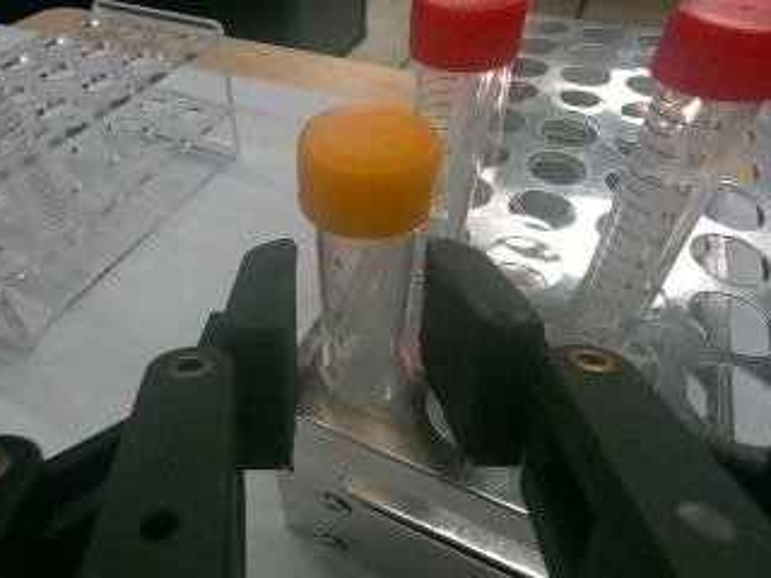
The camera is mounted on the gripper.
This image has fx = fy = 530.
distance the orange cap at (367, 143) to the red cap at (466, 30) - 3.6 centimetres
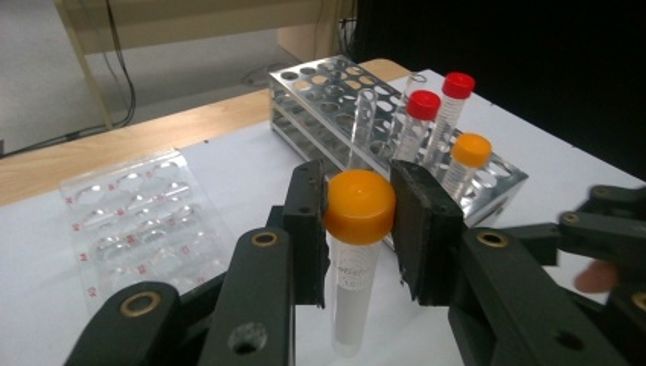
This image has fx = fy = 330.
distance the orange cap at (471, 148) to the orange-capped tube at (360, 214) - 13.4 centimetres
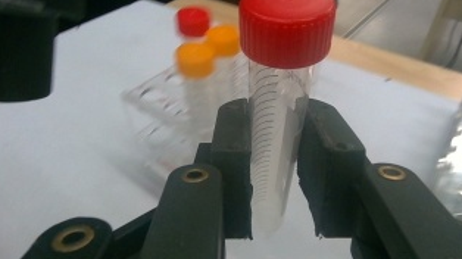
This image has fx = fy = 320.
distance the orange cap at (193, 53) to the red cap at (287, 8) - 11.1 centimetres
